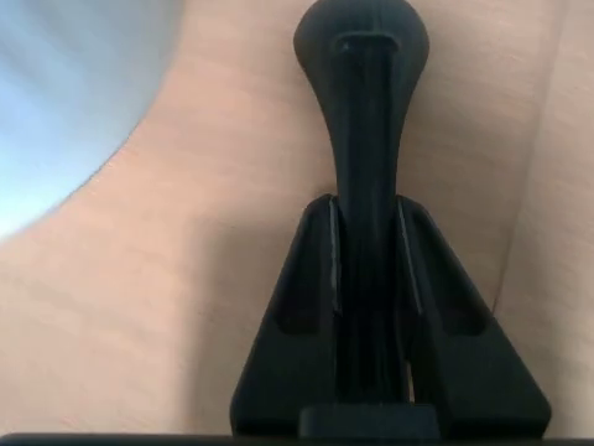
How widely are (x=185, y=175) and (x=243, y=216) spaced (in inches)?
1.14

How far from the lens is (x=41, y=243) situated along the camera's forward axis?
16.4 centimetres

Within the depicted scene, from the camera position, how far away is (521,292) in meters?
0.14

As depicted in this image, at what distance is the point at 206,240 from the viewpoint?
159 mm

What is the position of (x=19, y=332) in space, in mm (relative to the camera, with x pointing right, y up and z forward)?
(-100, -40, 155)

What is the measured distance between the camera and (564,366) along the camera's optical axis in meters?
0.13

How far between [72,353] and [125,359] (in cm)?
2.0

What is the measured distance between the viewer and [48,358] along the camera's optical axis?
0.498 feet

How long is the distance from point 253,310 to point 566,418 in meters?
0.12

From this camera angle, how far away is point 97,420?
0.15 metres

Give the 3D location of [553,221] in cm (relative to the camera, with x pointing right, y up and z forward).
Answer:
(9.7, 0.1, 14.3)

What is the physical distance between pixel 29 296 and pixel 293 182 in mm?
106

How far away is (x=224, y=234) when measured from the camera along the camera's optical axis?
159mm

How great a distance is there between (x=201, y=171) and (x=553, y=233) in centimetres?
13.8

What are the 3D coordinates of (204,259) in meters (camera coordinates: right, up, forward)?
(-0.034, -0.014, 0.157)

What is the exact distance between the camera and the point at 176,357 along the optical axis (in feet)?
0.48

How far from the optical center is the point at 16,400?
15.3 centimetres

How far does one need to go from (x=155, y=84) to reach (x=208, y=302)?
0.09m
